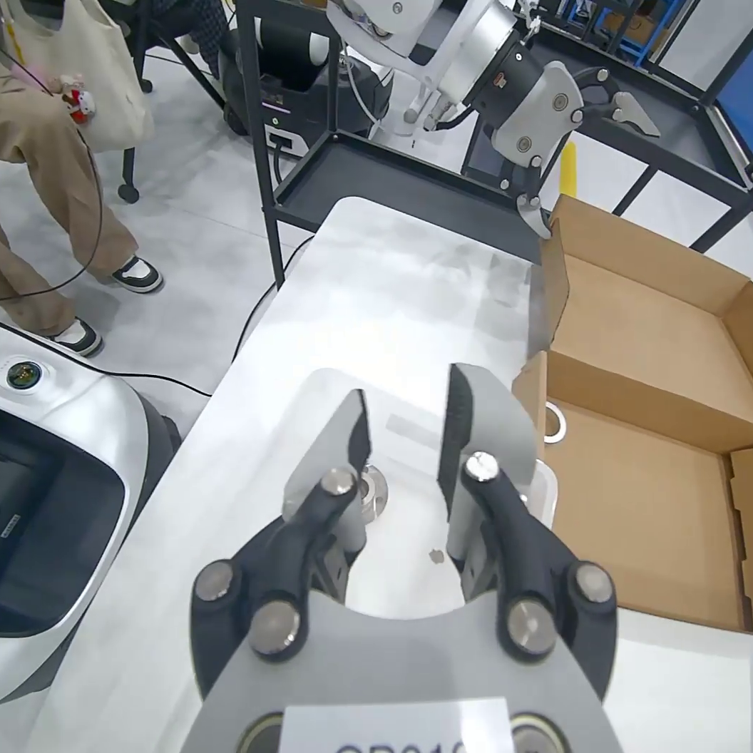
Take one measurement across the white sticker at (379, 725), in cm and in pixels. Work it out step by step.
Actual size: about 3.3 cm
Endpoints: (282, 725), (509, 725)
Apparent size = 509 - 282 = 227 px
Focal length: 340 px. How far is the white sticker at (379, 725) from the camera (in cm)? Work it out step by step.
Depth = focal length * actual size / apparent size = 340 * 3.3 / 227 = 4.9 cm
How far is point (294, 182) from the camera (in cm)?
70.7
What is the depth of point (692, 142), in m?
0.498
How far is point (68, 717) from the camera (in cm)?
19.6
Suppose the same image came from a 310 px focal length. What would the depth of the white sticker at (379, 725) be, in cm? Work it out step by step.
Depth = focal length * actual size / apparent size = 310 * 3.3 / 227 = 4.5 cm
